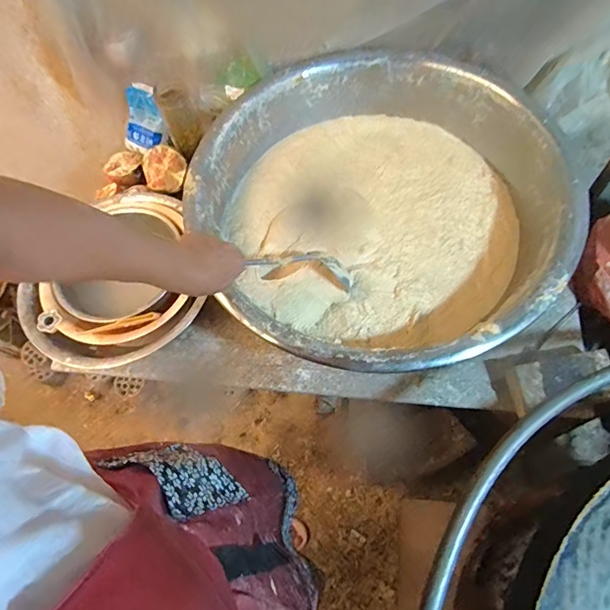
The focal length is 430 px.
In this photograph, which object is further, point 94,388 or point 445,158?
point 94,388

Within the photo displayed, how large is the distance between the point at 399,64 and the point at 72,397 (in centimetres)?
134.0

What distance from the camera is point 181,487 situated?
451 millimetres

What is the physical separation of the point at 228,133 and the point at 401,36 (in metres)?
0.37

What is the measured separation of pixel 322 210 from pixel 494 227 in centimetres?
29.9

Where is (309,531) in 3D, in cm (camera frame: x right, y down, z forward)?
(1.4, 63.6, 120.0)

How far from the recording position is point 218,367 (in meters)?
0.75

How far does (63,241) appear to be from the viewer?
1.182ft

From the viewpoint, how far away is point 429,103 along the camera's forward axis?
2.695ft

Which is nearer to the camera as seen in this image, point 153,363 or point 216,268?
point 216,268

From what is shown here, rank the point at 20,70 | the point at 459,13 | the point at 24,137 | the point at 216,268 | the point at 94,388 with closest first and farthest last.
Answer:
the point at 216,268 < the point at 459,13 < the point at 20,70 < the point at 24,137 < the point at 94,388

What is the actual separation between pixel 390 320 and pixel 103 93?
2.573 feet

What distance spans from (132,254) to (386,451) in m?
1.03

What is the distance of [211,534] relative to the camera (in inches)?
16.37

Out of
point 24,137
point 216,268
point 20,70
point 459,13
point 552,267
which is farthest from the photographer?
point 24,137

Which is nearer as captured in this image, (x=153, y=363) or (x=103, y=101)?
(x=153, y=363)

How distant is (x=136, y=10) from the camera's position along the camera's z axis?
2.536 ft

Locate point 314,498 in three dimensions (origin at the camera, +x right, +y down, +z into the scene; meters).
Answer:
(0.027, 0.557, 1.231)

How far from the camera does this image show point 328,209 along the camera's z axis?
2.548ft

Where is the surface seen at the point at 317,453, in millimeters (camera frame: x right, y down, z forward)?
(38, 445, 1284)

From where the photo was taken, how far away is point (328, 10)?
2.324 feet

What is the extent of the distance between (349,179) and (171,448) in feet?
1.81

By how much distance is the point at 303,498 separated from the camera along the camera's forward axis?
1.23m
